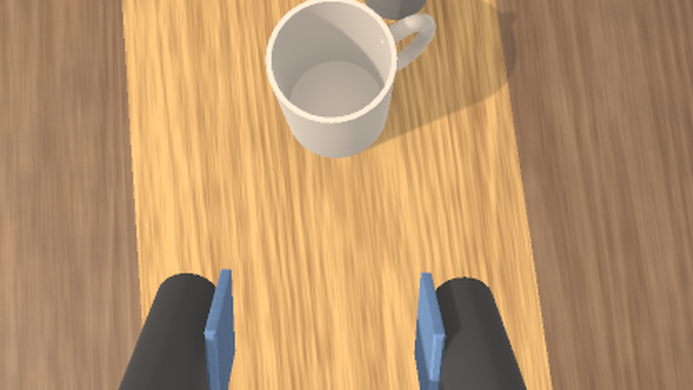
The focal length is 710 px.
The range from the camera to the spot at column 580, row 104 is 506 mm.
Seen from the camera, the mug at pixel column 339, row 70 lies at a depth of 507 mm.
The real-world distance between the mug at pixel column 339, row 70 and the spot at column 292, row 244 is approximately 127 mm.
Straight-line distance, the spot at column 580, row 104 to the spot at column 47, row 347: 407 mm.
A straight line from the spot at column 580, row 327 to the spot at column 337, row 87 would be 234 mm long.
